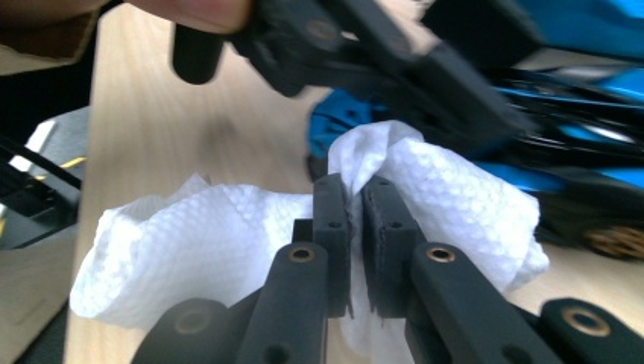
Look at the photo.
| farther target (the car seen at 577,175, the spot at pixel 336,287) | car seen at 577,175 |
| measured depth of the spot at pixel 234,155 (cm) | 17.6 |
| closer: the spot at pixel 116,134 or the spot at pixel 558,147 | spot at pixel 558,147 |
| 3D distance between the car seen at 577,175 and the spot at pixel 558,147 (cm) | 1.0 |
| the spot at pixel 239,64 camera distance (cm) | 22.9 |
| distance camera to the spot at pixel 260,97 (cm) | 20.0 |
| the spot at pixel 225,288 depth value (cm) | 9.3 |
